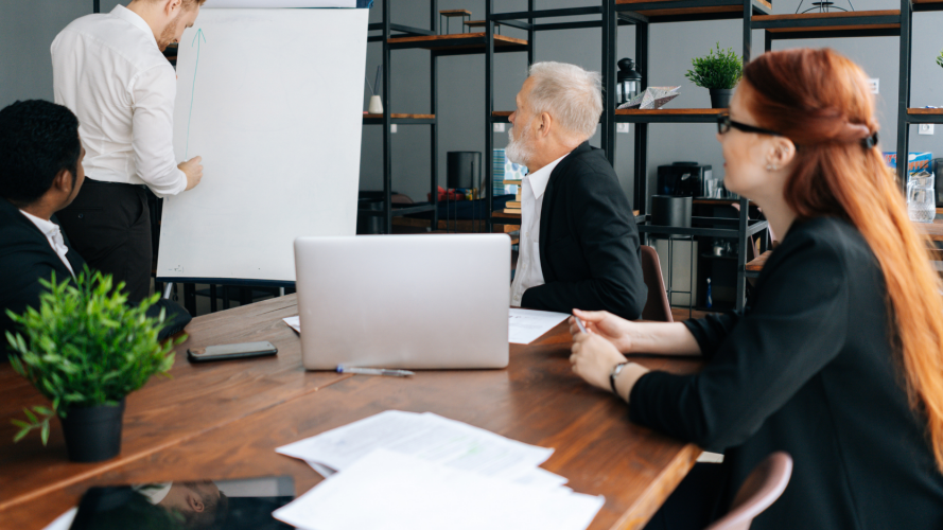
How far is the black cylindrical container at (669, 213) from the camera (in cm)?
380.5
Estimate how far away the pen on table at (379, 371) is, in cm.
130.9
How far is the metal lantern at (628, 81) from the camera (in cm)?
335.2
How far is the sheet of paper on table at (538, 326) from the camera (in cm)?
167.6
